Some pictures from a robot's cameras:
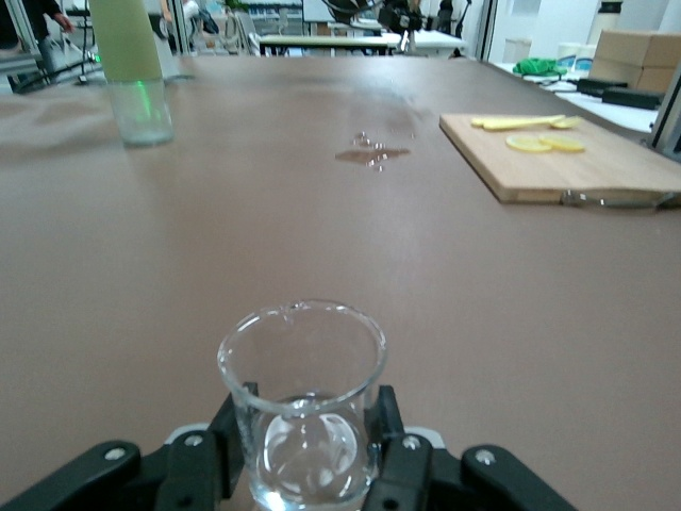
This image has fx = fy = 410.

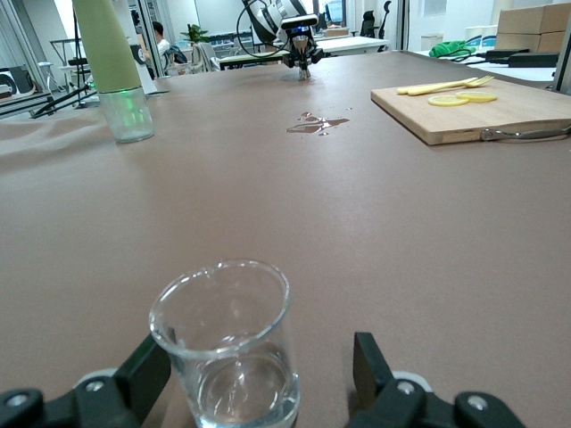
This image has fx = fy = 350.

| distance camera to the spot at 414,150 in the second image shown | 40 centimetres |
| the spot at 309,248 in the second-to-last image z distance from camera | 33 centimetres |
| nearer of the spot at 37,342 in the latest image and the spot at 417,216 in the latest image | The spot at 37,342 in the latest image |
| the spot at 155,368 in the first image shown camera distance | 22 centimetres |
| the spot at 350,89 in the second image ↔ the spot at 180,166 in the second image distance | 53 centimetres |
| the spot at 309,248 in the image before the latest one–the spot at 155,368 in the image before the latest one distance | 15 centimetres |
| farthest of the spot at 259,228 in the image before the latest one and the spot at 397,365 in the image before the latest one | The spot at 259,228 in the image before the latest one |
